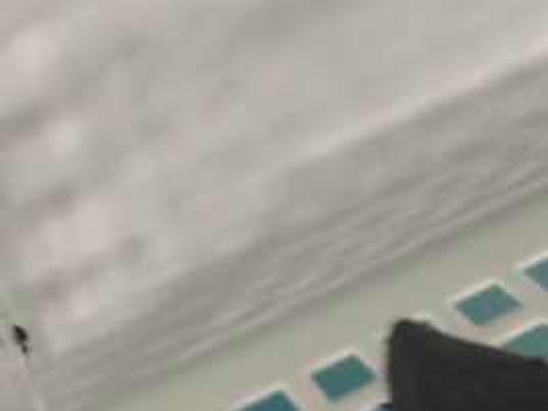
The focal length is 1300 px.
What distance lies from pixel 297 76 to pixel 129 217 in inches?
1.55

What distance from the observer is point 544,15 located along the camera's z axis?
25.6 cm

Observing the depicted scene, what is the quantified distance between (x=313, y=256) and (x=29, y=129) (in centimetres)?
6.5

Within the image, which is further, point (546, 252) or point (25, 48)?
point (546, 252)

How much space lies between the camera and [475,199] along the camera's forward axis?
0.264m

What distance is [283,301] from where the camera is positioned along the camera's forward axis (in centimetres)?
25.1

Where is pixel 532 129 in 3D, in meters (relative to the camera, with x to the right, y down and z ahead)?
(0.052, -0.015, 0.265)

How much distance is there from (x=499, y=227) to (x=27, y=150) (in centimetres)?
9.7

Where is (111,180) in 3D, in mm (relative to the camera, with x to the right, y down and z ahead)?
(-29, -4, 228)

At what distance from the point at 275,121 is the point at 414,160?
0.033 m

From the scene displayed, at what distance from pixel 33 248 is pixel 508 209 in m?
0.097

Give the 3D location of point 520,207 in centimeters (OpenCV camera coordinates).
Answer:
(4.9, 0.1, 26.5)

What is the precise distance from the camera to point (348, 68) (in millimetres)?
241

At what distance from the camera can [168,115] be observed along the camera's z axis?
228 millimetres

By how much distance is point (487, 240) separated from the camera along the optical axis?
0.847ft

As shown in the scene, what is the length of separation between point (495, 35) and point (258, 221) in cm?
5.8

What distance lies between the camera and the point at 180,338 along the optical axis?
0.245 meters

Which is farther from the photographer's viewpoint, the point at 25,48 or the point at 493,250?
the point at 493,250

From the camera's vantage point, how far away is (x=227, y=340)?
24.7 cm

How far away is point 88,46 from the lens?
21.5cm
